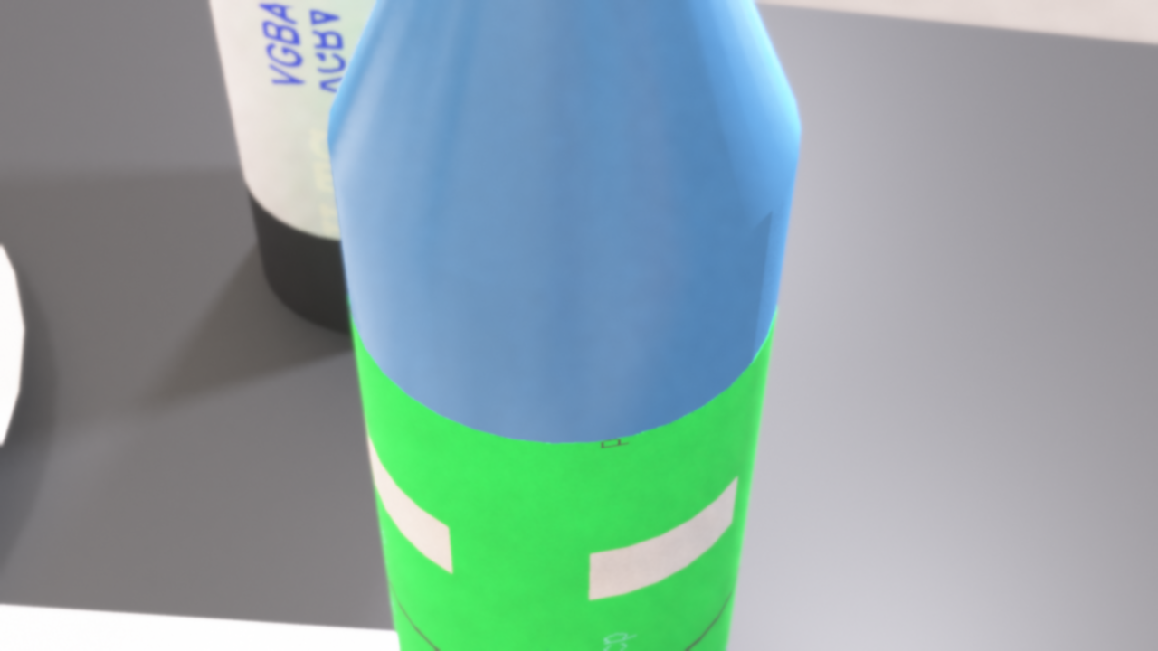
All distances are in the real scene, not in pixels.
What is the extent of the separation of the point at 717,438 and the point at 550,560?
37 millimetres

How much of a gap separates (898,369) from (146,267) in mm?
229

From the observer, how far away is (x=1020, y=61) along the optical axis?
57.0 centimetres

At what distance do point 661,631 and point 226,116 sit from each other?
0.973 ft

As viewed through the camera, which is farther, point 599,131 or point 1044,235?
point 1044,235

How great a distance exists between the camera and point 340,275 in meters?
0.463

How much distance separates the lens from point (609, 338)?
246 millimetres

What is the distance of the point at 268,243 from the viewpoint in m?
0.474

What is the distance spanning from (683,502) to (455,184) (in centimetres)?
8.2

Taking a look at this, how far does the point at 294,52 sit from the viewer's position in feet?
1.330

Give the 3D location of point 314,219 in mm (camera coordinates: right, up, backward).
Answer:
(-73, 29, -449)

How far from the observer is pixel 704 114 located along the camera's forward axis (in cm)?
23.4

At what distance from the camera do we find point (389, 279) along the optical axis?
0.826ft

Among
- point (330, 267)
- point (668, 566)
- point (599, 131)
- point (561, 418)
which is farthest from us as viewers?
point (330, 267)

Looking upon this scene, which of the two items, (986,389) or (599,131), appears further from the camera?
(986,389)

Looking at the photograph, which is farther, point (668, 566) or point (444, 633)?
point (444, 633)

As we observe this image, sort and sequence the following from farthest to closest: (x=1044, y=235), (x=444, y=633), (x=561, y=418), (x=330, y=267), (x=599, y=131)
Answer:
(x=1044, y=235), (x=330, y=267), (x=444, y=633), (x=561, y=418), (x=599, y=131)

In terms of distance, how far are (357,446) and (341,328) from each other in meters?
0.043

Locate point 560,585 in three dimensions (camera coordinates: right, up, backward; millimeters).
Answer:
(-3, -47, -295)

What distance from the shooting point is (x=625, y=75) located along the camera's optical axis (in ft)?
0.740

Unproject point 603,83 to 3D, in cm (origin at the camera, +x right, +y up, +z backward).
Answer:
(0.3, 3.3, -22.5)

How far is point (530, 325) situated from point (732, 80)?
0.154ft

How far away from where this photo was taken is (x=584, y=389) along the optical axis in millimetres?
254
